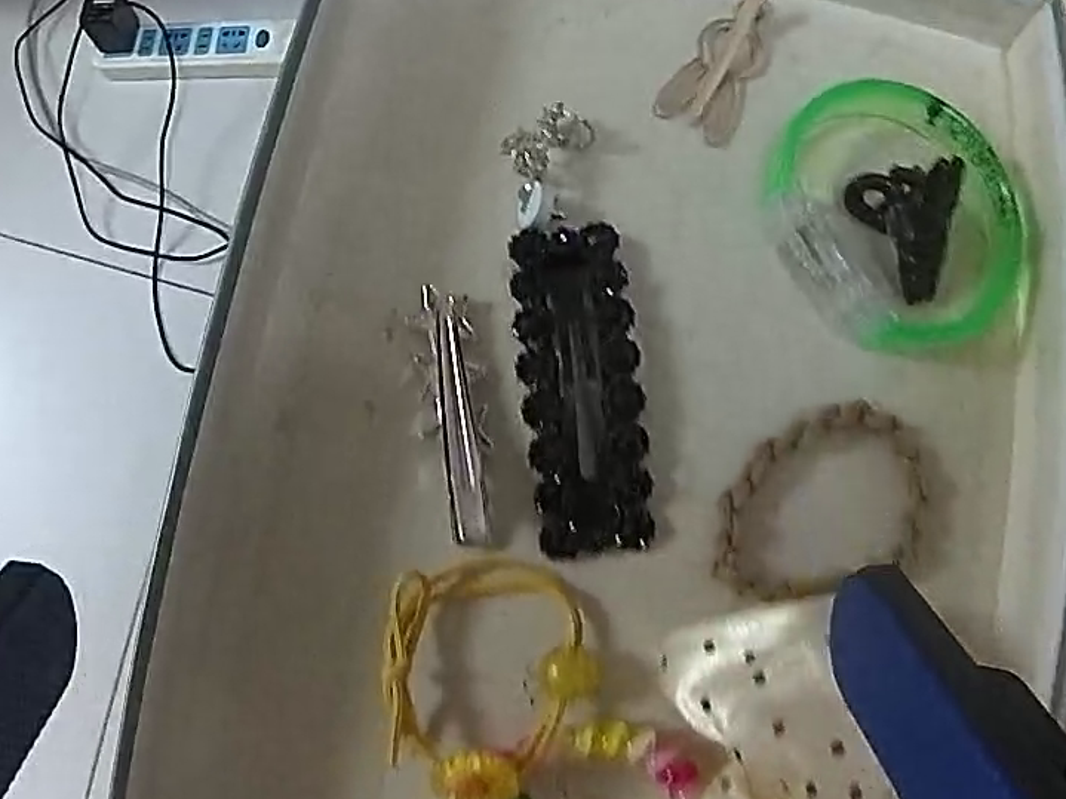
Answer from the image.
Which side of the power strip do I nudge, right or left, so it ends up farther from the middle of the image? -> right
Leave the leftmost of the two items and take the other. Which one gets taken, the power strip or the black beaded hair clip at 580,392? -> the black beaded hair clip
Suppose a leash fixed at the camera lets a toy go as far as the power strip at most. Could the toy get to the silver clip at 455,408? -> yes
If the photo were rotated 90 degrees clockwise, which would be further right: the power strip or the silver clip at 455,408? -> the power strip
